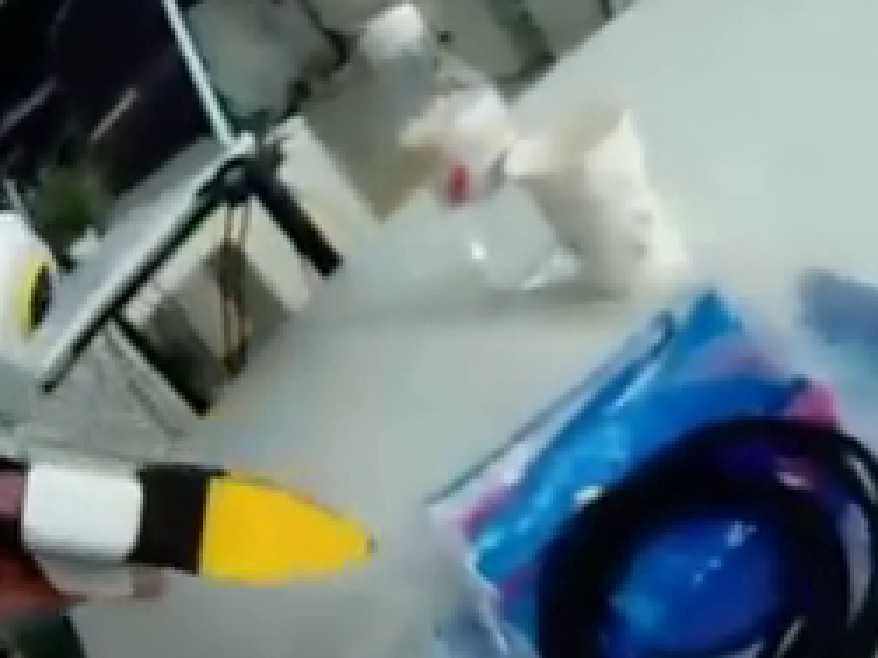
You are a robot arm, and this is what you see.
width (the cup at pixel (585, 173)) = 52 millimetres
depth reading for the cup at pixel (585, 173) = 323 millimetres
